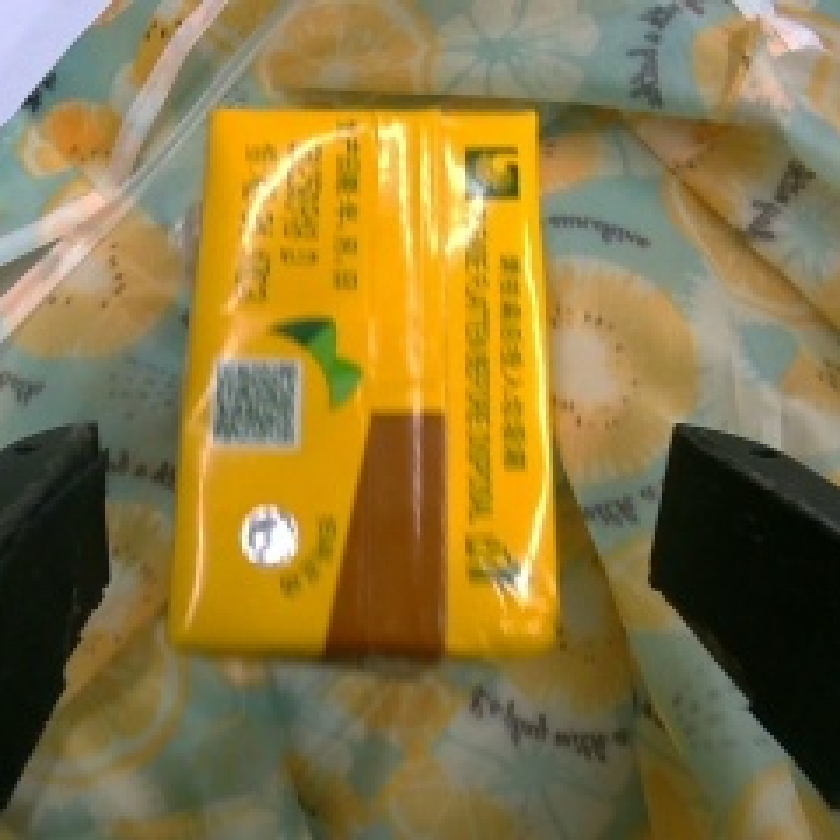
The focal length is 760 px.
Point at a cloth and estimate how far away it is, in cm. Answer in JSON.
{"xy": [803, 281], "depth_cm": 15.9}
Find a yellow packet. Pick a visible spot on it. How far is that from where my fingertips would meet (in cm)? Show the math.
Where the fingertips would meet: at (380, 470), depth ≈ 11.4 cm
Yellow packet: at (369, 544), depth ≈ 7.9 cm
Forward = object depth - fingertip depth = 7.9 - 11.4 = -3.5 cm
Right of the fingertips ≈ -0.4 cm
Down from the fingertips ≈ 0.5 cm
Straight-line distance = sqrt(forward^2 + right^2 + down^2) = sqrt((-3.5)^2 + (-0.4)^2 + 0.5^2) = 3.6 cm
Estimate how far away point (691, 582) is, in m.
0.092
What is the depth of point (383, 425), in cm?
8.2
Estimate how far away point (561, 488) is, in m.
0.151
